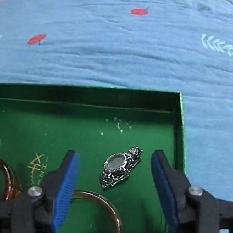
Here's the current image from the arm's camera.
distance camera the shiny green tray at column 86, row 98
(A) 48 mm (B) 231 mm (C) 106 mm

(B) 231 mm

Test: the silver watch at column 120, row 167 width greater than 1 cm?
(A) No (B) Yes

(B) Yes

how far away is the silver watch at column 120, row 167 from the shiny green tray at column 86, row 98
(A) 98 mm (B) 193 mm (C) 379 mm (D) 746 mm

(A) 98 mm

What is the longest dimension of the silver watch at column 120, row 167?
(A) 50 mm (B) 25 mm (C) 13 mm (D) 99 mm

(A) 50 mm

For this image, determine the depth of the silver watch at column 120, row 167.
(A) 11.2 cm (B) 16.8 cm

(B) 16.8 cm

